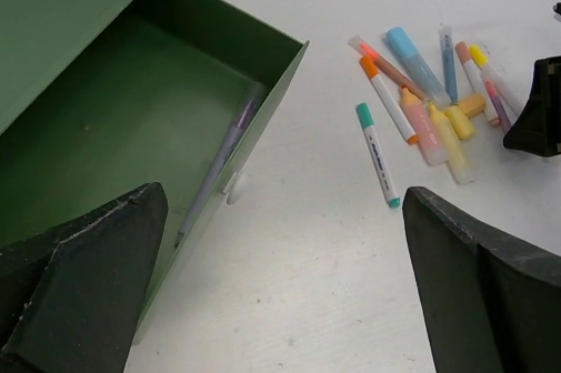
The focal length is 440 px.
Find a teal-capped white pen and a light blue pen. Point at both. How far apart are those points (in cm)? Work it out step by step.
Teal-capped white pen: pixel (362, 109), depth ≈ 49.4 cm
Light blue pen: pixel (399, 41), depth ≈ 53.8 cm
Gap in the image plane ≈ 10.2 cm
Depth gap = 53.8 - 49.4 = 4.4 cm
Straight-line distance = √(gap in the image plane² + depth gap²) = √(10.2² + 4.4²) = 11.1 cm
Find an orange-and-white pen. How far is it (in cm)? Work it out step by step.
Location: (403, 125)
Edge pixels: (363, 57), (414, 143)
Size in pixels = √((414 - 363)² + (143 - 57)²) = 100 px
True size ≈ 12.1 cm
Distance = focal length · true size / size in pixels = 440 · 12.1 / 100 = 53.2 cm
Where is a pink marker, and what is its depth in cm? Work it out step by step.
Location: (433, 150)
Edge pixels: (402, 87), (440, 164)
Size in pixels = √((440 - 402)² + (164 - 87)²) = 86 px
True size ≈ 10.0 cm
Distance = focal length · true size / size in pixels = 440 · 10.0 / 86 = 51.2 cm
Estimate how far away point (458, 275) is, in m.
0.098
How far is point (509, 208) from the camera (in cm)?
48.3
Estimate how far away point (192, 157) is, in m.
0.279
